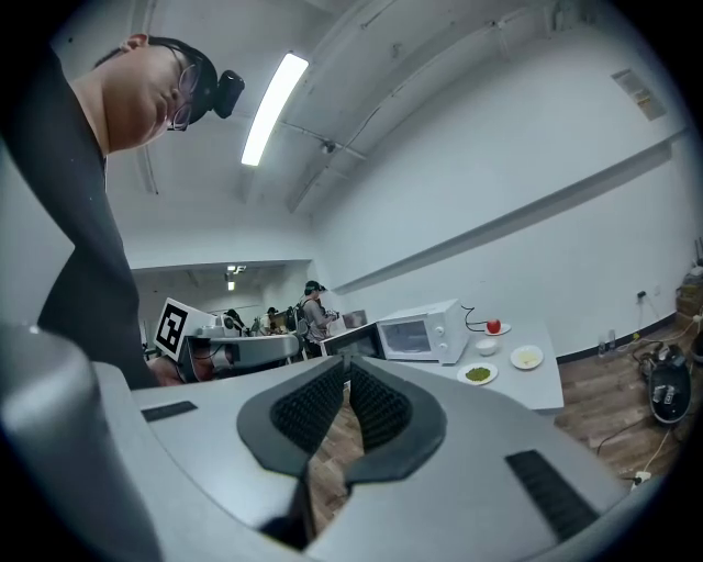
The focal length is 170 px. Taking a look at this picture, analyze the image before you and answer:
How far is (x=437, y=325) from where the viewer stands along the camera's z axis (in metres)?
0.66

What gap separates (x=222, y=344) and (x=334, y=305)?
291.7cm

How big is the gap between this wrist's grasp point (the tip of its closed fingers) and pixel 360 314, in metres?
2.59

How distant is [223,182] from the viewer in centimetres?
205.4

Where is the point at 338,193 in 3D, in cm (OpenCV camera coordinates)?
(-19.1, -140.7, 258.4)

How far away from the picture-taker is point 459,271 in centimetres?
154.7

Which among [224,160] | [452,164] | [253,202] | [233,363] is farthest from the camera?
[253,202]

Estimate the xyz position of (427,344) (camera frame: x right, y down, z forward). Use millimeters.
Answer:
(396, 338, 773)

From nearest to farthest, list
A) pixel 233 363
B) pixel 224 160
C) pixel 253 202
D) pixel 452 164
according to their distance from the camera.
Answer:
pixel 233 363 → pixel 452 164 → pixel 224 160 → pixel 253 202

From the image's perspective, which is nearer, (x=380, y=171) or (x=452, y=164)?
(x=452, y=164)

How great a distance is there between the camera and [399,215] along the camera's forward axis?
1.85 meters

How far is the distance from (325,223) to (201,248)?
2.08 meters

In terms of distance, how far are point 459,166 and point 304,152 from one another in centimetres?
196.5

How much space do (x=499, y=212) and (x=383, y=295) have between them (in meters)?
1.70

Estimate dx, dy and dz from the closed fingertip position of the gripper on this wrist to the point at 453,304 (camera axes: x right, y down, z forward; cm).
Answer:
(51.8, 7.8, 63.9)

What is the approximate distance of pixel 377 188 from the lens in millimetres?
2021

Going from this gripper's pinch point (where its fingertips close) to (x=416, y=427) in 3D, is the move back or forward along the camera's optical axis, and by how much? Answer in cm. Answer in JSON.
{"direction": "back", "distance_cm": 5.9}

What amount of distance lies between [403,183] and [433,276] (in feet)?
3.71

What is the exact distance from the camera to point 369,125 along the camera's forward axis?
1604mm

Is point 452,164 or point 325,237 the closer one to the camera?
point 452,164

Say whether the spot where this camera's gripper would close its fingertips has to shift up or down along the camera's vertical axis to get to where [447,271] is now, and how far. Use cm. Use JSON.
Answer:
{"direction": "up", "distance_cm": 12.4}

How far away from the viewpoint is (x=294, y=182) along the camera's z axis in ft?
8.25

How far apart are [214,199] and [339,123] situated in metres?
2.23

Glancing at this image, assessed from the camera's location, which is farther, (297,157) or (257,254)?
(257,254)

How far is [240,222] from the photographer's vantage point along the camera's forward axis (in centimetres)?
236.0

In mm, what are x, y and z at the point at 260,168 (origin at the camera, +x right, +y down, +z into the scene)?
(-1294, -1591, 1977)

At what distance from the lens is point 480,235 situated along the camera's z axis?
1344 millimetres
